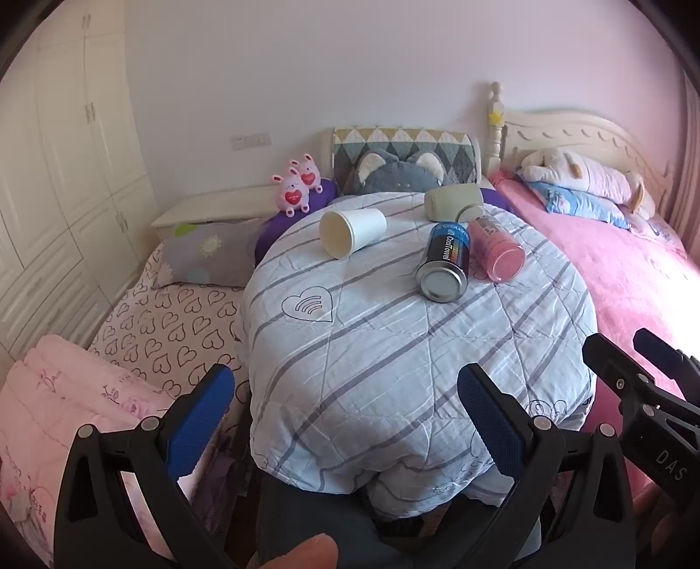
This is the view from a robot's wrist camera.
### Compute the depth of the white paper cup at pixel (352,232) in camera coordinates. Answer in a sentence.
Measured from the camera, the white paper cup at pixel (352,232) is 37.2 cm away.

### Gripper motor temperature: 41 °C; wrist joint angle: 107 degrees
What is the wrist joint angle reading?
107 degrees

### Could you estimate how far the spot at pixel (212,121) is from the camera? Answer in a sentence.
The camera depth at the spot at pixel (212,121) is 125.7 cm.

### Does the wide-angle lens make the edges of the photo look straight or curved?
Curved, with dark rounded corners

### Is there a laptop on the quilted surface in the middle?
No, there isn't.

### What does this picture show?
A bedroom seen from a gripper camera, with a cup, a can and other containers lying on a striped quilted cover, and beds with pink bedding on either side.

